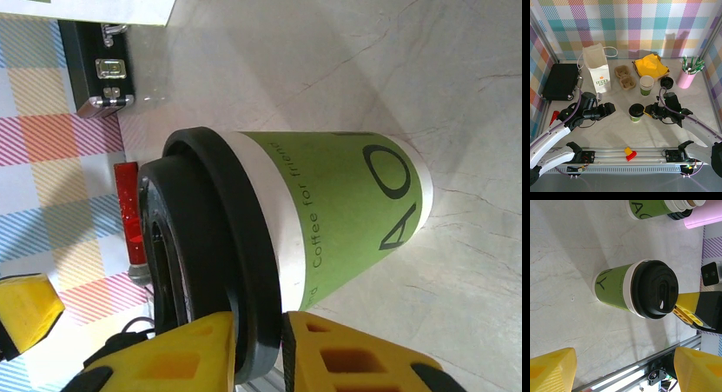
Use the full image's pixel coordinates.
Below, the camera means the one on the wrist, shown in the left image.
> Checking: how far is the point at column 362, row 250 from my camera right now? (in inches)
The camera is 5.0 in from the point at column 362, row 250.
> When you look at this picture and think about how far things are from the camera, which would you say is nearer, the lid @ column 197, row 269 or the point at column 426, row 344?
the lid @ column 197, row 269
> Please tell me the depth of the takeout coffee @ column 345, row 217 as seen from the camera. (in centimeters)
Maybe 11.8 cm.
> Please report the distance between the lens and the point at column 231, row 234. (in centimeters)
Roughly 9.4 cm from the viewpoint.
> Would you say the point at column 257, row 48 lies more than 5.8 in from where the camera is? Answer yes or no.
Yes.
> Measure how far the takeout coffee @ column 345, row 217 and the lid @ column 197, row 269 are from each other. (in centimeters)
That's roughly 5.5 cm.
